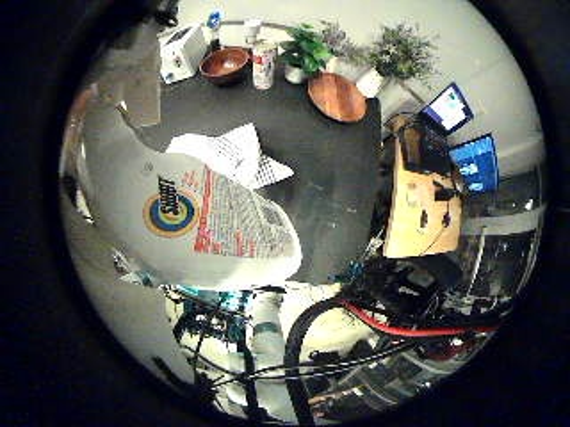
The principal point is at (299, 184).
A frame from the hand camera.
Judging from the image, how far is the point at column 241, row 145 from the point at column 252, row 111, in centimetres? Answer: My estimate is 17.7 centimetres.
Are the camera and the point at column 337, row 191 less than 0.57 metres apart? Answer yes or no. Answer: yes
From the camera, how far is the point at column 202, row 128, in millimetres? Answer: Roughly 366 millimetres.
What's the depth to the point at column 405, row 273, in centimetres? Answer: I'd estimate 114.4 centimetres.
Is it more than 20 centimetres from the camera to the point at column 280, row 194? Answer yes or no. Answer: yes
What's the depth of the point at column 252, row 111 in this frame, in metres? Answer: Roughly 0.418 metres.
